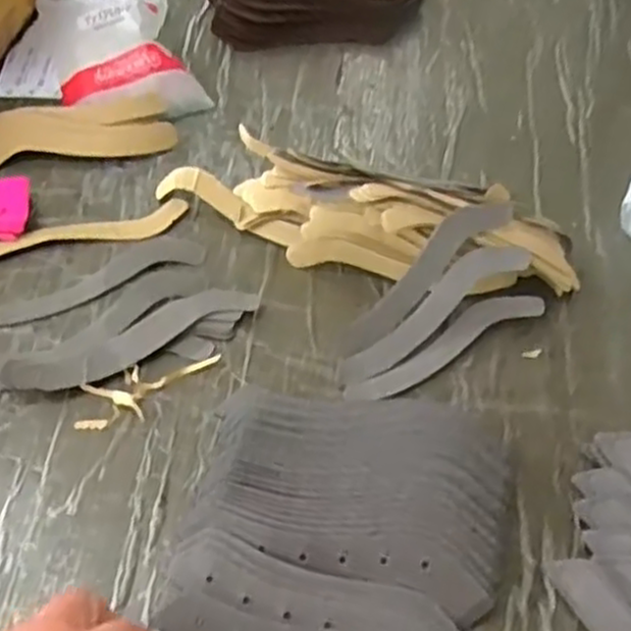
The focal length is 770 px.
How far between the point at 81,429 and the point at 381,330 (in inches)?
7.92

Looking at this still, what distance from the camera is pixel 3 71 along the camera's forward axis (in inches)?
25.44

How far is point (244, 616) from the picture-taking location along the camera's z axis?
398 mm

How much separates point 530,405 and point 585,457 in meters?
0.044

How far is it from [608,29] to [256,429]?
543 millimetres

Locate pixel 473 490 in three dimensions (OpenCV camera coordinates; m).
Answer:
(0.087, 0.097, 0.434)

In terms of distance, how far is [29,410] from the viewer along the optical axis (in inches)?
18.38

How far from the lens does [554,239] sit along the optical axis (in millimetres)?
541

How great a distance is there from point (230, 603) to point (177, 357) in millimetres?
158

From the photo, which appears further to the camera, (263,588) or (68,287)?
(68,287)

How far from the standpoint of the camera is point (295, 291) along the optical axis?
53.5 centimetres

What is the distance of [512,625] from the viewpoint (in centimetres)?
40.9

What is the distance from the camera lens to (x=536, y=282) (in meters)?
0.544

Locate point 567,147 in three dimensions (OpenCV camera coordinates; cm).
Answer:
(20.5, -13.8, 63.5)

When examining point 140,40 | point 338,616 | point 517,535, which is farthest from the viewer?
point 140,40

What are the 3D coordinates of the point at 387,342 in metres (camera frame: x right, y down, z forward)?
(0.047, 0.017, 0.508)

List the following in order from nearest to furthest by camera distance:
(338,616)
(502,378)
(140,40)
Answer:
(338,616), (502,378), (140,40)

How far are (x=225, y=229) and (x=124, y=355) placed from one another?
5.00 inches

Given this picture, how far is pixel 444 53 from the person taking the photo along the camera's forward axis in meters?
0.703

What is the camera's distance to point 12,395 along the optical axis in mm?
470

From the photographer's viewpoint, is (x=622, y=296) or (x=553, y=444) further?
(x=622, y=296)

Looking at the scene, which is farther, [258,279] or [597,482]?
[258,279]

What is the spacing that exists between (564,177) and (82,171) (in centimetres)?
37.8
